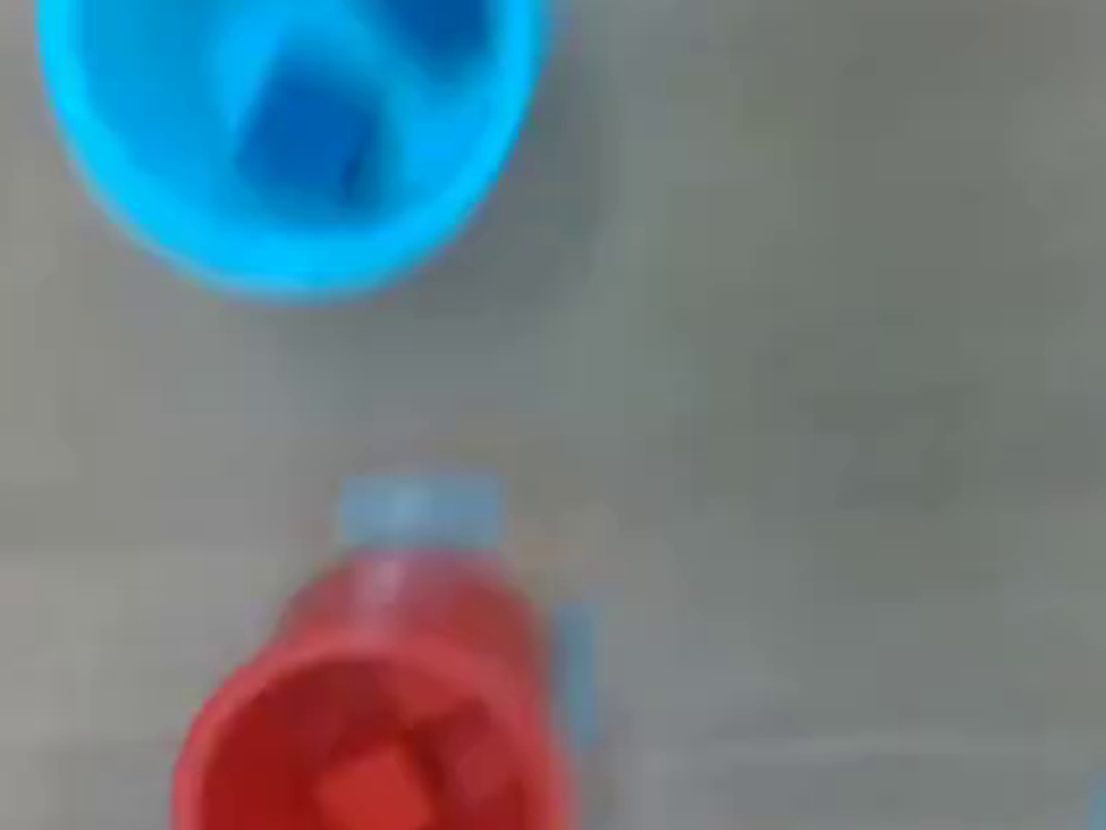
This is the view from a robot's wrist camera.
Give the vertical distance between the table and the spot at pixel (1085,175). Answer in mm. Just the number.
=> 0
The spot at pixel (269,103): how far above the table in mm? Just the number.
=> 31
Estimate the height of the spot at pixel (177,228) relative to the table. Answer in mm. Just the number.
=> 73
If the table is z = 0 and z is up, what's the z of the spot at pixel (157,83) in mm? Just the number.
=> 36
